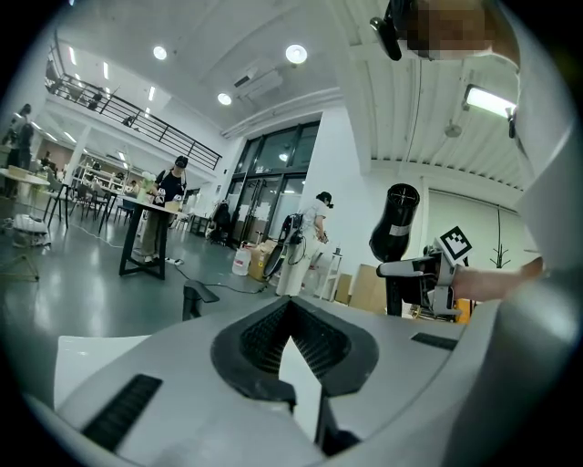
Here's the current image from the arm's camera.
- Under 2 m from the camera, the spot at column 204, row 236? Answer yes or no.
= no
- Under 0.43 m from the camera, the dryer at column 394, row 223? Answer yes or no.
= yes
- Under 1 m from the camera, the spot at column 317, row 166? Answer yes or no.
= no
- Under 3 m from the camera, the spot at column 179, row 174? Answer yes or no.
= yes
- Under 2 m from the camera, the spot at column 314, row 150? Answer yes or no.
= no
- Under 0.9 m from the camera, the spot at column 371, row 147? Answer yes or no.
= no
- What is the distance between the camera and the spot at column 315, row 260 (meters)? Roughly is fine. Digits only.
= 2.1
